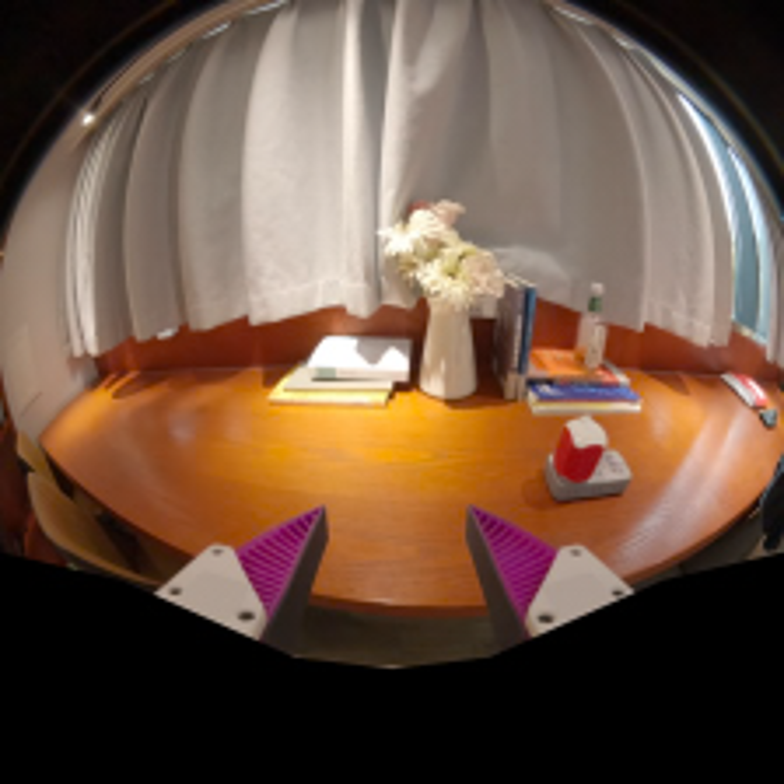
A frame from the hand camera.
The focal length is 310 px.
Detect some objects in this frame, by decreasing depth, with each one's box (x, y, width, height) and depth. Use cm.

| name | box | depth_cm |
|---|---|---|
| book | [284, 364, 112, 28] | 70.8 |
| book | [304, 336, 109, 46] | 68.4 |
| book | [270, 368, 122, 38] | 66.5 |
| book | [528, 346, 102, 39] | 64.5 |
| white vase | [420, 298, 56, 101] | 60.6 |
| book | [528, 382, 112, 20] | 58.7 |
| clear glass bottle | [574, 284, 32, 76] | 55.2 |
| book | [528, 392, 112, 24] | 54.8 |
| book | [494, 276, 42, 123] | 54.8 |
| white flower | [378, 200, 126, 108] | 48.8 |
| gray plastic device | [546, 448, 84, 52] | 35.3 |
| red and white box | [553, 416, 56, 67] | 32.2 |

